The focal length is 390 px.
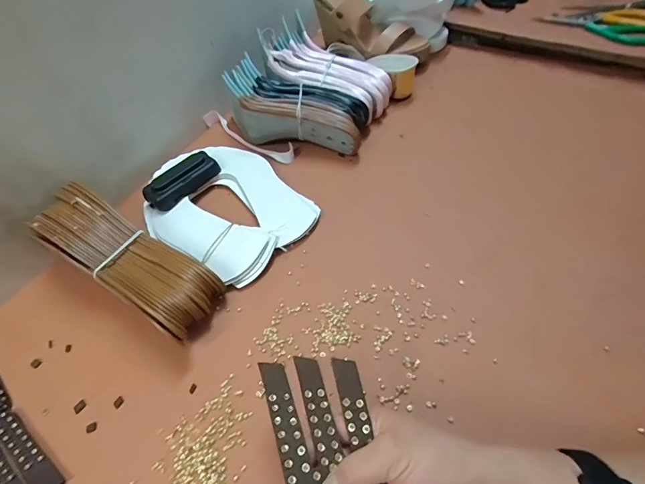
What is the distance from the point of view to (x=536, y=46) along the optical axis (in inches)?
25.82

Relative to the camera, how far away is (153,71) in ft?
1.830

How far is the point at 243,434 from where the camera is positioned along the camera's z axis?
360mm

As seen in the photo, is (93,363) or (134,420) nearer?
(134,420)

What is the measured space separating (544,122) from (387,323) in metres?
0.627

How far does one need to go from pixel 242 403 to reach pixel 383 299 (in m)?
0.180

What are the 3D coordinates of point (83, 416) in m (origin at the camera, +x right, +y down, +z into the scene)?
(-0.239, 0.175, 0.386)

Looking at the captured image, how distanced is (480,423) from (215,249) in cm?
33.9

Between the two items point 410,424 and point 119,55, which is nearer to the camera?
point 410,424

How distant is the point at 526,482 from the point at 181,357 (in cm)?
32.8

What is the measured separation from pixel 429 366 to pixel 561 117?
63.0 cm

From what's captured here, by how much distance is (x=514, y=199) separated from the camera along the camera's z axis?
0.989m

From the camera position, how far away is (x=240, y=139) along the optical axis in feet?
2.068

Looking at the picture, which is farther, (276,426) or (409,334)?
(409,334)

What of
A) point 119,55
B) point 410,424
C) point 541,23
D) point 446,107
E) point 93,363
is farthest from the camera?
point 446,107

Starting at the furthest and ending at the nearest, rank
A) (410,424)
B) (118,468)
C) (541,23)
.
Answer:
1. (541,23)
2. (118,468)
3. (410,424)

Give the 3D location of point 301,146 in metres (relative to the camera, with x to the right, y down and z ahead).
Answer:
(-0.033, -0.149, 0.604)

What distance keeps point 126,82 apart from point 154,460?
0.463 m

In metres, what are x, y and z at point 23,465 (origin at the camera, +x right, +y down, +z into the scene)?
(-0.276, 0.207, 0.357)

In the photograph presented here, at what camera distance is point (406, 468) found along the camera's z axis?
0.241 metres

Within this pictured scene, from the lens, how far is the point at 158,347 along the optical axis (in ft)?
1.385

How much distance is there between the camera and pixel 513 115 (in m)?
0.815

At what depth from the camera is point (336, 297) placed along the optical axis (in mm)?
436
